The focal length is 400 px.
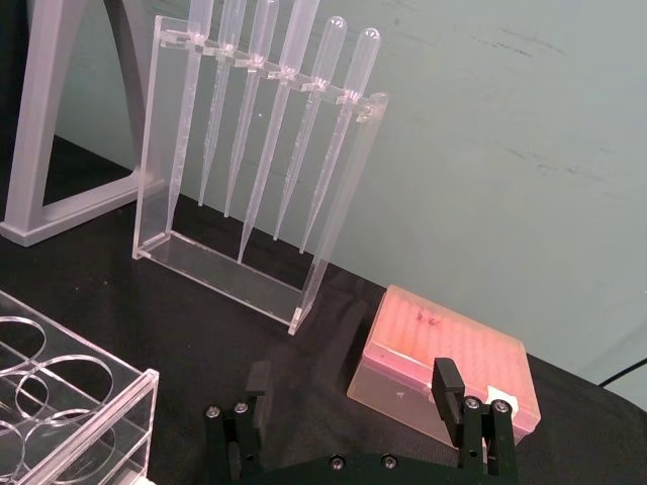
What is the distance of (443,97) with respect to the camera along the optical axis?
59.3cm

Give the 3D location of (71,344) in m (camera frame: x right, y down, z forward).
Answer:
(-0.105, 0.042, 0.164)

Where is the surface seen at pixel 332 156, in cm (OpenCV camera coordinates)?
(0.7, -6.1, 27.8)

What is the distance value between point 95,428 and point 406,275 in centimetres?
65.0

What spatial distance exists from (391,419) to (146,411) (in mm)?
172

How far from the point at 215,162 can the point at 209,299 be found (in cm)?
50.7

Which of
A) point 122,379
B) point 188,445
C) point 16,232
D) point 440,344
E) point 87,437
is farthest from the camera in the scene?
point 16,232

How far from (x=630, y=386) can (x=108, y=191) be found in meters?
0.907

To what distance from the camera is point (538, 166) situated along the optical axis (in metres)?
0.589

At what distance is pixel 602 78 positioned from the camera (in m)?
0.521

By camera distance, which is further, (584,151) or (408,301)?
(584,151)

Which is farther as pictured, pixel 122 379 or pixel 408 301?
pixel 408 301

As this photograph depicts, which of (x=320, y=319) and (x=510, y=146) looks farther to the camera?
(x=510, y=146)

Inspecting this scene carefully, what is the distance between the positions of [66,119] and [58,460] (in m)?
0.943

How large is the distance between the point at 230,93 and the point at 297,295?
1.597 ft

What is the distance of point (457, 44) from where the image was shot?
559 mm

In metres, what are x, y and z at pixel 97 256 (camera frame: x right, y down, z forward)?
(-0.187, 0.011, 0.328)

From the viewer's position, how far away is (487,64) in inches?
21.91

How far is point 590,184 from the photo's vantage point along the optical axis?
22.71 inches

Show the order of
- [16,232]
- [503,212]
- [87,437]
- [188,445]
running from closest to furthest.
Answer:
[87,437] < [188,445] < [16,232] < [503,212]

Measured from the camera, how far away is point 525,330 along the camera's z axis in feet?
2.332

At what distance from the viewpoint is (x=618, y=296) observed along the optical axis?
2.070 feet

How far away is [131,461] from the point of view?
0.604ft
